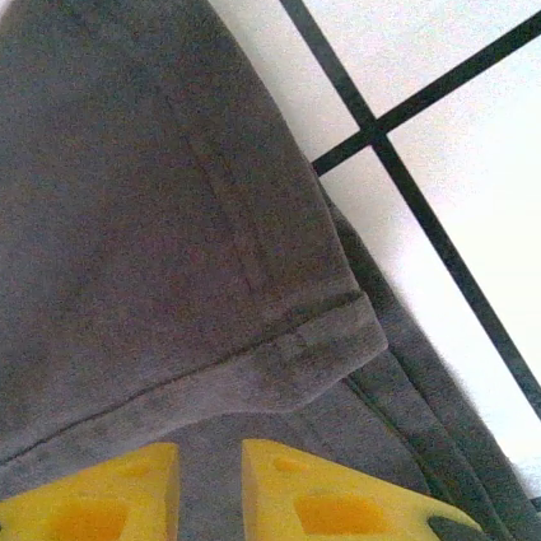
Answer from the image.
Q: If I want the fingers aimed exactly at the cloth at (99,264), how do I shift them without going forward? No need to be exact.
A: 0.03 meters left, 0.02 meters up.
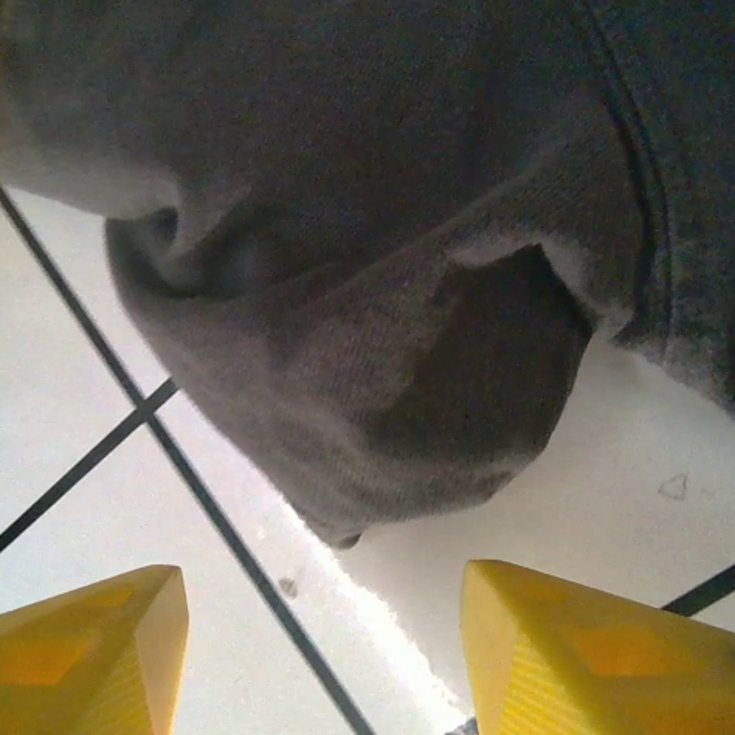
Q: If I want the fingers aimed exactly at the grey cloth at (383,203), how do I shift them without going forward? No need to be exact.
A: 0.01 meters right, 0.05 meters up.
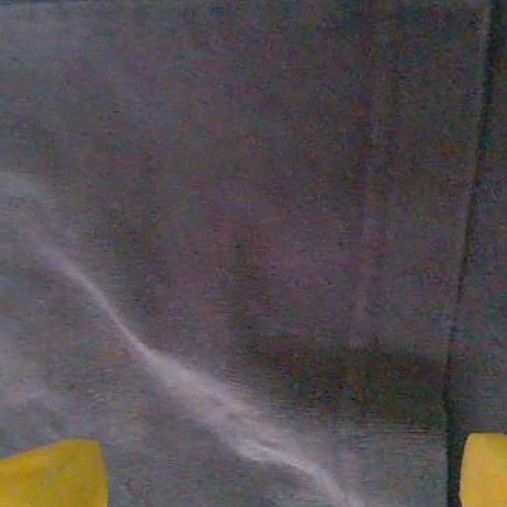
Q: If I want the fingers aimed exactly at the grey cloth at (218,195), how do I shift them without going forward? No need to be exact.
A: 0.02 meters left, 0.02 meters up.
